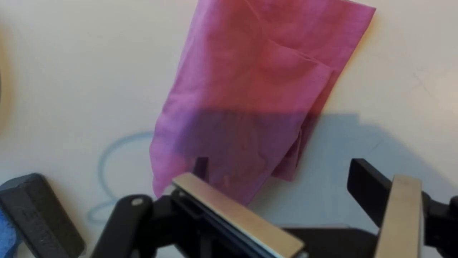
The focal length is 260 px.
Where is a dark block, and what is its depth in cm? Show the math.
Location: (43, 215)
Opposite edges: (19, 233), (62, 207)
Span in the image = sqrt((62 - 19)**2 + (233 - 207)**2) = 50 px
Physical span ~ 6.1 cm
Distance from the camera = focal length * physical span / span in the image = 260 * 6.1 / 50 = 31.7 cm
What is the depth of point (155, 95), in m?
0.275
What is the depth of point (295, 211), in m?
0.313
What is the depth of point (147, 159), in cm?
30.9
